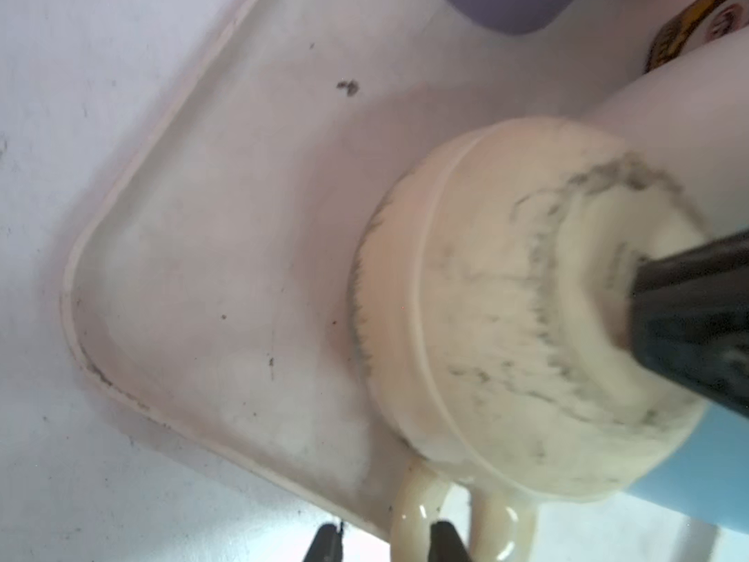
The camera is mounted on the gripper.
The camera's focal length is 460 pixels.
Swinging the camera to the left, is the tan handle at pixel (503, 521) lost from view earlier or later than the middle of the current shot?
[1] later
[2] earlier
2
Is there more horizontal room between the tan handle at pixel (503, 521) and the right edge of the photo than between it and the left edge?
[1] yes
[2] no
2
